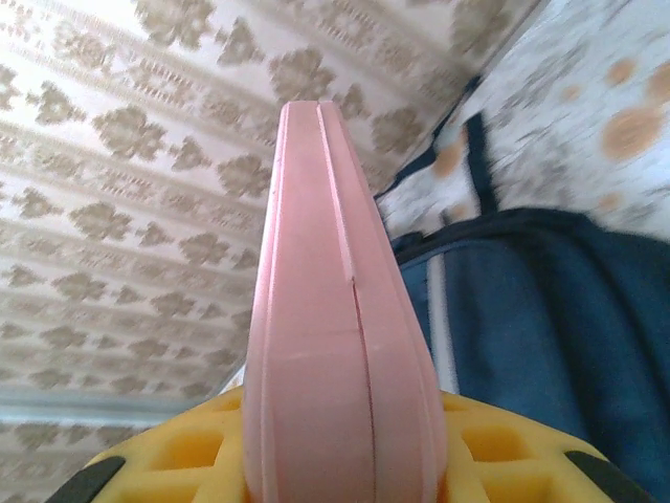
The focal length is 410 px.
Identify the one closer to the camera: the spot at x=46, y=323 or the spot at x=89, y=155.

spot at x=89, y=155

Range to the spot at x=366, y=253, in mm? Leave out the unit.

84

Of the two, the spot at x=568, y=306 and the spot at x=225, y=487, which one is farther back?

spot at x=568, y=306

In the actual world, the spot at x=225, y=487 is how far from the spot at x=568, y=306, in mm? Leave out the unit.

212

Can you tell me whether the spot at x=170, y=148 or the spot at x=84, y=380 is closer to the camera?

spot at x=170, y=148

